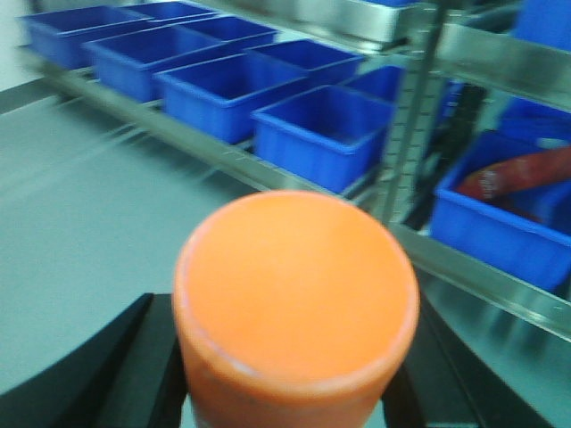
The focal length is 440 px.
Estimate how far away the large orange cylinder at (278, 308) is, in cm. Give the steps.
Actual span ≈ 4.9 cm
Opposite edges: (173, 308), (418, 308)
Apparent span = 418 − 173 = 245 px
Distance = focal length × actual span ÷ apparent span = 440 × 4.9 ÷ 245 = 8.8 cm
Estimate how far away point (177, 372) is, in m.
0.10
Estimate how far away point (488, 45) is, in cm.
86.1
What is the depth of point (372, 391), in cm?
8.2
